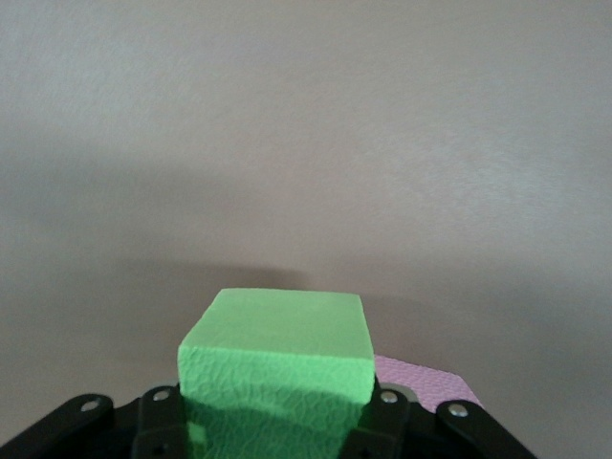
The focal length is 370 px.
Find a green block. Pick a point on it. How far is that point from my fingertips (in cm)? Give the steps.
Where the fingertips would meet: pixel (285, 373), depth ~ 16.4 cm
Green block: pixel (277, 362), depth ~ 10.7 cm
Ahead = object depth - fingertip depth = 10.7 - 16.4 = -5.7 cm
Right of the fingertips ~ 0.1 cm
Down from the fingertips ~ -2.5 cm
Distance = sqrt(ahead**2 + right**2 + down**2) = sqrt((-5.7)**2 + 0.1**2 + (-2.5)**2) = 6.2 cm
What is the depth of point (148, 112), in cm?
20.1
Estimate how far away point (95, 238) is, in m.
0.211
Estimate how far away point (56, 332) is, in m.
0.219
